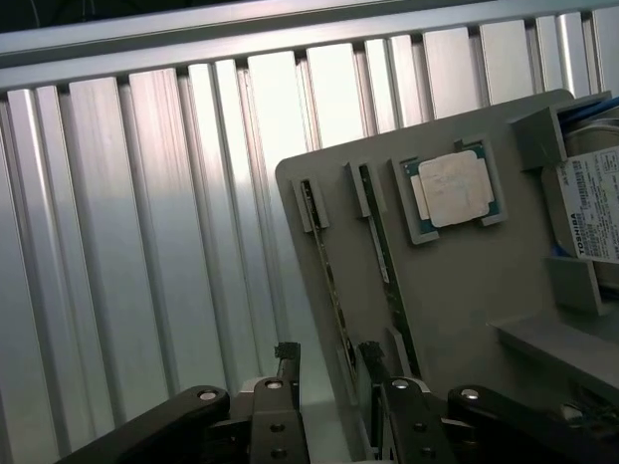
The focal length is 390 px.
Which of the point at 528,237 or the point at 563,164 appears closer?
the point at 563,164

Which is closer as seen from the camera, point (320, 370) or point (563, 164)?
point (563, 164)

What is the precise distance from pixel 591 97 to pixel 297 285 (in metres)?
0.208

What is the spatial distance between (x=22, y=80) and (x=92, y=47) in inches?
2.04

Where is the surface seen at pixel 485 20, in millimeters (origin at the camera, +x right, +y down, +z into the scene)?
(122, -146, 270)

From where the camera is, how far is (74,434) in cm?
26.4

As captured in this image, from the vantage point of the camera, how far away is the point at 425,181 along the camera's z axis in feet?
0.806

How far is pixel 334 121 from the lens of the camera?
0.267m

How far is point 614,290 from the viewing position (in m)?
0.219

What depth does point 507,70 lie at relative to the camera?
0.884ft

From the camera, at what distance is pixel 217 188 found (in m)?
0.266

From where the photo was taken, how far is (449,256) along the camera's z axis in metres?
0.259

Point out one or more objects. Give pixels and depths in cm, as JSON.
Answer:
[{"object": "ram", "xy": [326, 269], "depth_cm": 25.6}, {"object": "tabletop", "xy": [141, 240], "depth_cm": 26.5}, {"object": "grey holder", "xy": [469, 280], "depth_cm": 26.0}]

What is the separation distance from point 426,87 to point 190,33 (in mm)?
164

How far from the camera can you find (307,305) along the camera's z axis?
26.5 cm

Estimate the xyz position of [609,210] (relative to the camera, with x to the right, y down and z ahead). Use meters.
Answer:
(0.158, -0.011, 0.205)

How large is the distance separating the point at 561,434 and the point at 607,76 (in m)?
0.289
